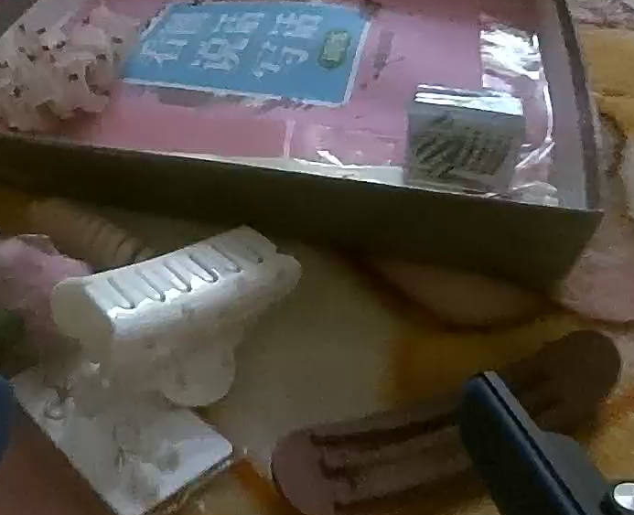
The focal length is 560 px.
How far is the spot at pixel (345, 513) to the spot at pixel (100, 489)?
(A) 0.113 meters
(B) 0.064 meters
(B) 0.064 meters
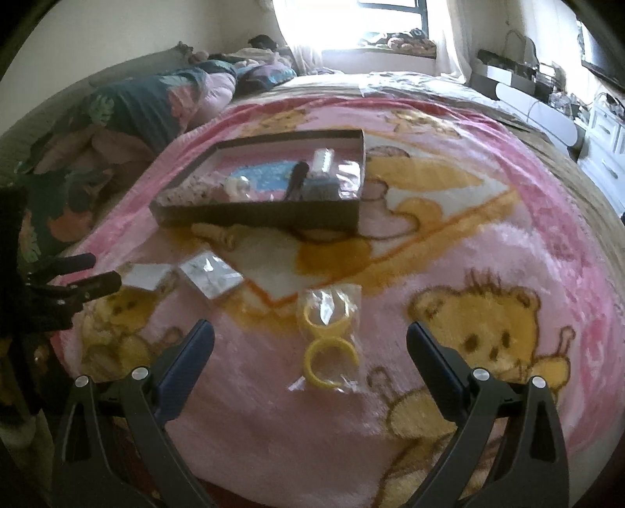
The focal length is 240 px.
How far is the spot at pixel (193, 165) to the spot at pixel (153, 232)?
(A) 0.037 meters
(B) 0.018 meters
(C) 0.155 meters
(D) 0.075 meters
(C) 0.155 meters
